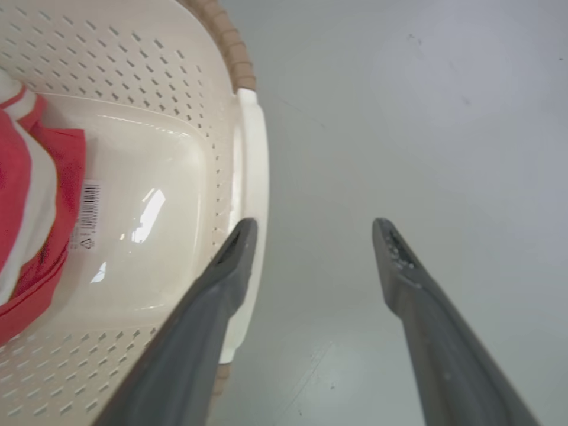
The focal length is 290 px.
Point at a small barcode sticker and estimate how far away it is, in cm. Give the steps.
Location: (83, 243)
Edges: (82, 251), (92, 180)
Apparent size = √((92 − 82)² + (251 − 180)²) = 72 px
Actual size ≈ 5.9 cm
Depth = focal length × actual size / apparent size = 290 × 5.9 / 72 = 23.8 cm
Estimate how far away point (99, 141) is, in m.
0.236
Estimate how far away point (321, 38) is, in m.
0.312
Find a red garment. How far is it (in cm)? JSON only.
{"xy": [62, 144], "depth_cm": 20.5}
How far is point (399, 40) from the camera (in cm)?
32.9
